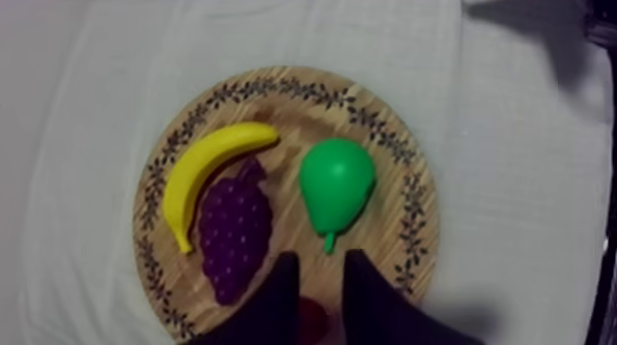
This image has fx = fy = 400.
| est. distance the spot at pixel (253, 72) to the round wooden board at (410, 195) | 21.0 centimetres |
| lens-to-spot at pixel (253, 72) distance | 42.1 centimetres |
| distance camera to the round wooden board at (410, 195) | 35.6 centimetres |
